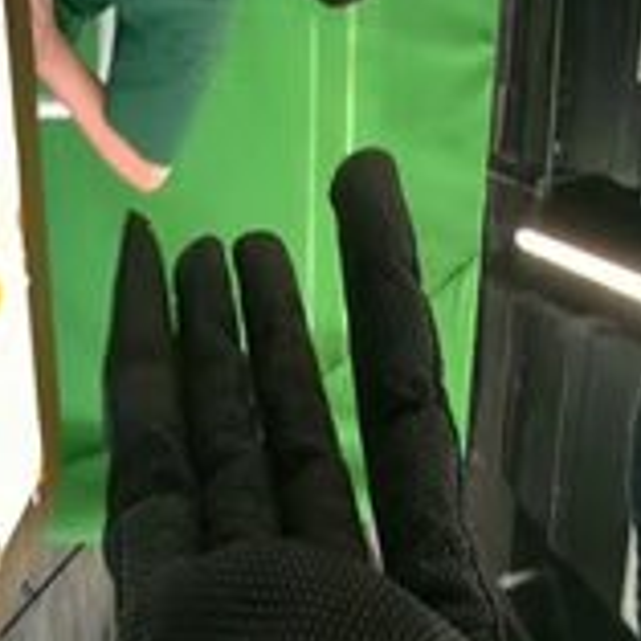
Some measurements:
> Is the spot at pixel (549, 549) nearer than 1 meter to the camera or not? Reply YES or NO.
NO
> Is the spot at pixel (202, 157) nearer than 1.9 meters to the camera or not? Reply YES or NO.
YES
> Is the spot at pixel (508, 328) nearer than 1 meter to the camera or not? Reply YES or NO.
NO
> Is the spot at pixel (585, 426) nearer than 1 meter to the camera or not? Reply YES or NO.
NO
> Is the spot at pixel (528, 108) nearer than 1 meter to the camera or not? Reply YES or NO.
NO
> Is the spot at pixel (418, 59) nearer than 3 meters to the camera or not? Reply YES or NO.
YES
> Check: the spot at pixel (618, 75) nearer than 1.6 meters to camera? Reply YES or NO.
NO
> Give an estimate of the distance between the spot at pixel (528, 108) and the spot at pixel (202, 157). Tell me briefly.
About 1.89 meters.
